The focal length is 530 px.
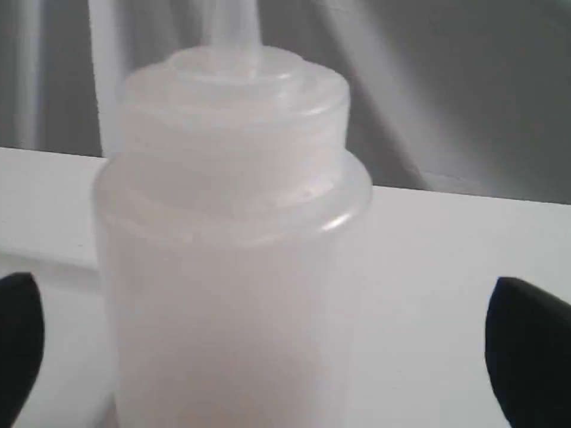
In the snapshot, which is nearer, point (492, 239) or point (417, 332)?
point (417, 332)

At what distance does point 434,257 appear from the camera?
0.39 m

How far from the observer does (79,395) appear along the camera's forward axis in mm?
245

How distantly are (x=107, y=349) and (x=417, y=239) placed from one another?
0.24m

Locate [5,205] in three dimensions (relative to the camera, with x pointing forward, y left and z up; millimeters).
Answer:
(386, 207, 6)

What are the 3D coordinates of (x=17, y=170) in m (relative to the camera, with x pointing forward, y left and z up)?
(0.439, 0.225, 0.037)

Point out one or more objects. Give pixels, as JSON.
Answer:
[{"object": "bottle", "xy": [228, 237]}]

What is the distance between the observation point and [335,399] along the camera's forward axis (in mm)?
265

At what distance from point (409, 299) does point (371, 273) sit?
3.2 centimetres

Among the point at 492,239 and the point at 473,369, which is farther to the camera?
the point at 492,239

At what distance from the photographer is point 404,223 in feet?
1.40

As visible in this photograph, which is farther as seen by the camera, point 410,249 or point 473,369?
point 410,249

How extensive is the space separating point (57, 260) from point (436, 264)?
25.3cm

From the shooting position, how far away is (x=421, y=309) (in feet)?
1.09

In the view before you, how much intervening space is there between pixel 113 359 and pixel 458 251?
254mm

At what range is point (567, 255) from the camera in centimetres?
41.0

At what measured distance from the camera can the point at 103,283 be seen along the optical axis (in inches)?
12.17

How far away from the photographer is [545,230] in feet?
1.45
